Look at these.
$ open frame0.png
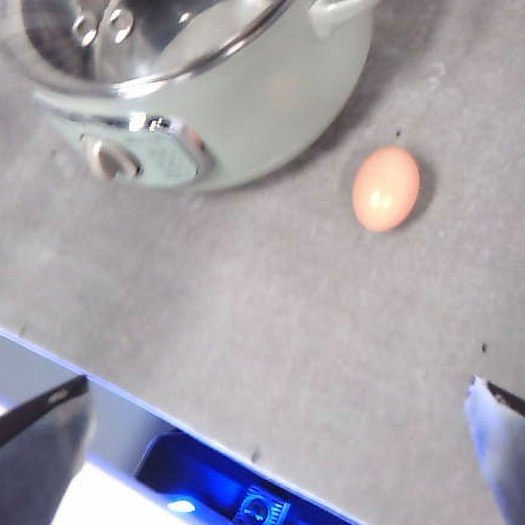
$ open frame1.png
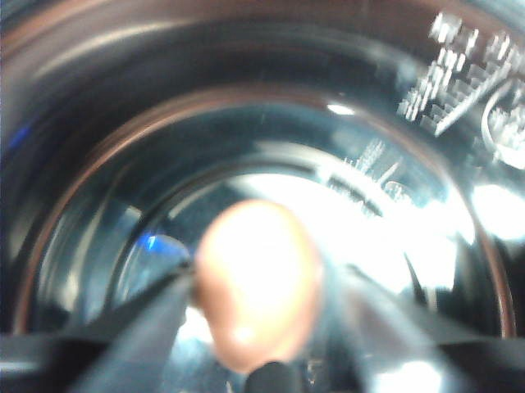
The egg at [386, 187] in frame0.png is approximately 4.4 cm in width.
